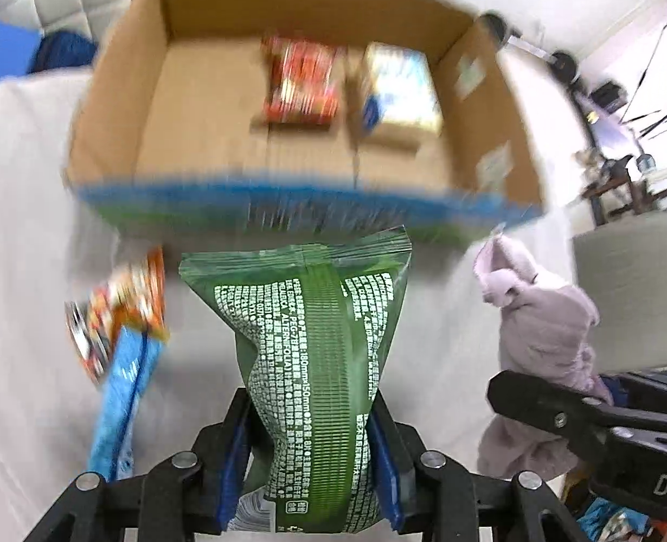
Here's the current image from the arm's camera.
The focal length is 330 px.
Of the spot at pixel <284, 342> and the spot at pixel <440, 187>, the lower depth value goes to the spot at pixel <284, 342>.
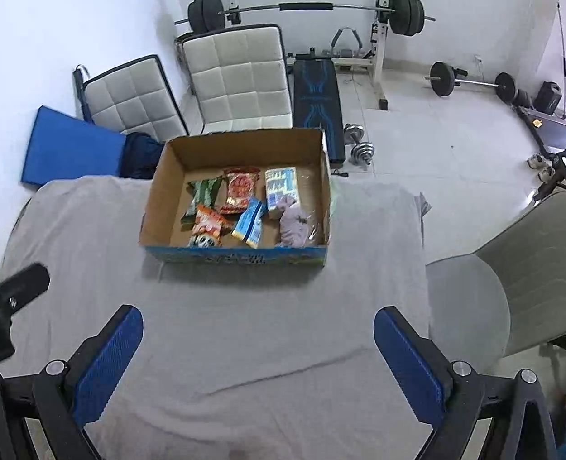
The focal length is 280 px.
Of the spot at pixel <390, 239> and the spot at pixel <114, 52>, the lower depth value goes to the spot at pixel <390, 239>.
